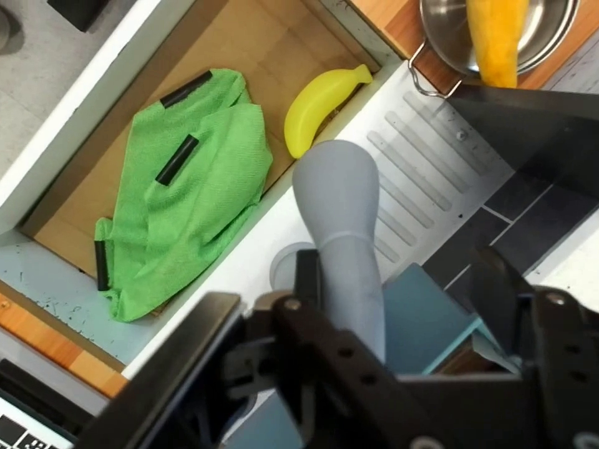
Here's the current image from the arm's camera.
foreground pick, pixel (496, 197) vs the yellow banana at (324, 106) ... pixel (496, 197)
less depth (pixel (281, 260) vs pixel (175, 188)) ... pixel (281, 260)
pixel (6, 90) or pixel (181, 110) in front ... pixel (181, 110)
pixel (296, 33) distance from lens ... 39.7 centimetres
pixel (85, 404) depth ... 36.9 centimetres
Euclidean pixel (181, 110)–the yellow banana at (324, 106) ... 12.2 centimetres
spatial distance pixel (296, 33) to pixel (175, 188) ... 17.1 centimetres
